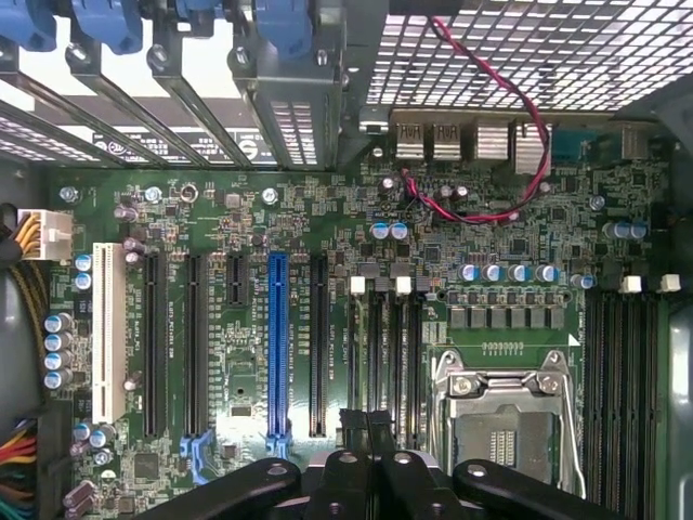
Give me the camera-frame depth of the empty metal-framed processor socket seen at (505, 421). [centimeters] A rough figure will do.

22 cm.

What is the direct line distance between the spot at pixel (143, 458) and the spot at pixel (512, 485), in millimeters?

Just about 194 mm.

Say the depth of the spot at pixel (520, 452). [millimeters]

The camera is 224 mm from the spot at pixel (520, 452).

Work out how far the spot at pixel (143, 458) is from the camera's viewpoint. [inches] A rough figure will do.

About 9 in from the camera.

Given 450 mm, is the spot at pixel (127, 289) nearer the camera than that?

yes

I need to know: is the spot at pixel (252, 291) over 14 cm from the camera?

yes

